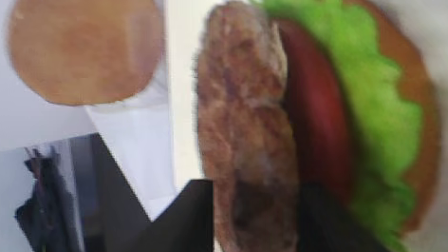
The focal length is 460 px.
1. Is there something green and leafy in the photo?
Yes, it looks like lettuce.
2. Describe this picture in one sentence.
A close, blurry view from a gripper camera shows a burger or sandwich being put together, with a browned patty, something red, green lettuce and bun pieces on a pale surface.
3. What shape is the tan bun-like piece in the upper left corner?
It is round.
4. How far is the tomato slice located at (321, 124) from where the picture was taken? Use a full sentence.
The camera depth at the tomato slice located at (321, 124) is 5 in.
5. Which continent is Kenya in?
Kenya is in Africa.
